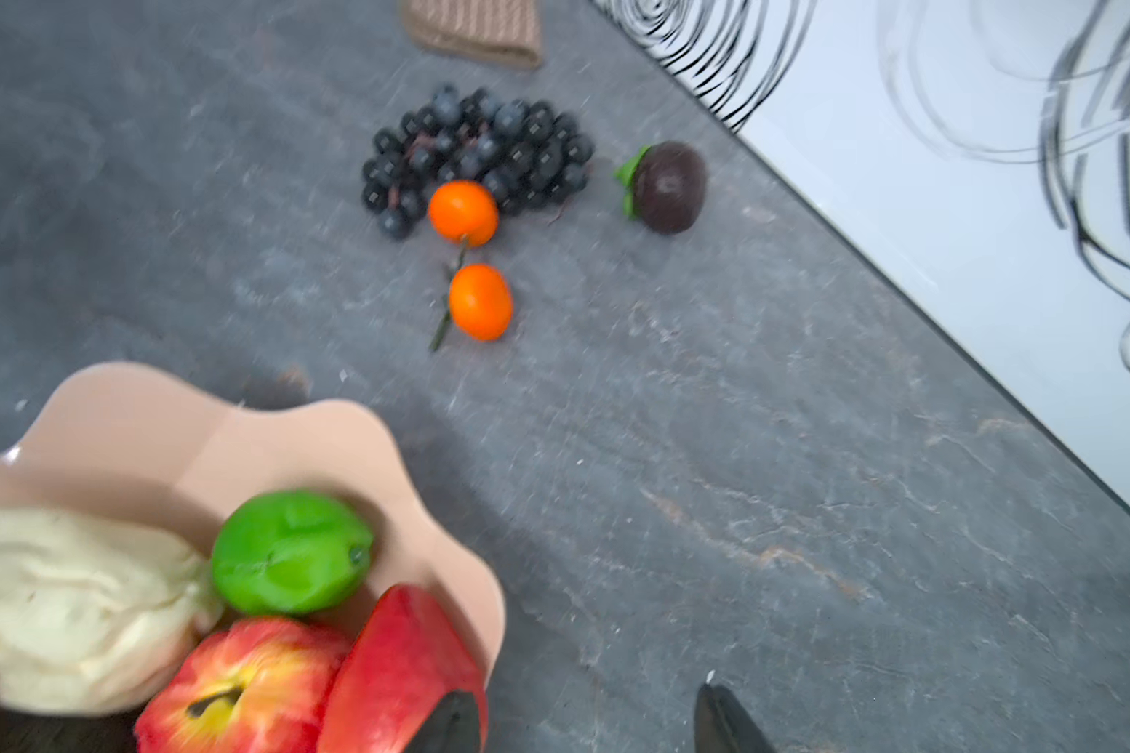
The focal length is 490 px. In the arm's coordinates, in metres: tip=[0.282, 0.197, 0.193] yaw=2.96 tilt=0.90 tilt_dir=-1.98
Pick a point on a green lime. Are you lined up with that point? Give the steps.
Green lime: pixel (291, 552)
Where the gripper would land if lowered straight down: (480, 676)
Offset right in the image ≈ -0.083 m
Offset up in the image ≈ 0.045 m
Image right, in the arm's axes = (cos(yaw), sin(yaw)) = (cos(2.96), sin(2.96)) = (-0.984, 0.181)
Image up, in the arm's axes = (-sin(yaw), cos(yaw)) = (-0.181, -0.984)
Move = offset right · image right + offset up · image up = -0.083 · (-0.984, 0.181) + 0.045 · (-0.181, -0.984) = (0.074, -0.059) m
New position = tip + move = (0.282, 0.197) + (0.074, -0.059) = (0.356, 0.138) m
Length of the move = √(0.074² + (-0.059)²) = 0.095 m
Lined up (within 0.02 m)? 0.095 ≥ 0.02, so no
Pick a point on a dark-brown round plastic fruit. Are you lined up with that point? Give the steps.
Dark-brown round plastic fruit: pixel (670, 174)
Where the gripper would land if lowered straight down: (480, 676)
Offset right in the image ≈ 0.107 m
Offset up in the image ≈ 0.310 m
Image right, in the arm's axes = (cos(yaw), sin(yaw)) = (cos(2.96), sin(2.96)) = (-0.984, 0.181)
Image up, in the arm's axes = (-sin(yaw), cos(yaw)) = (-0.181, -0.984)
Move = offset right · image right + offset up · image up = 0.107 · (-0.984, 0.181) + 0.310 · (-0.181, -0.984) = (-0.161, -0.286) m
New position = tip + move = (0.282, 0.197) + (-0.161, -0.286) = (0.121, -0.089) m
Length of the move = √((-0.161)² + (-0.286)²) = 0.328 m
Lined up (within 0.02 m)? 0.328 ≥ 0.02, so no
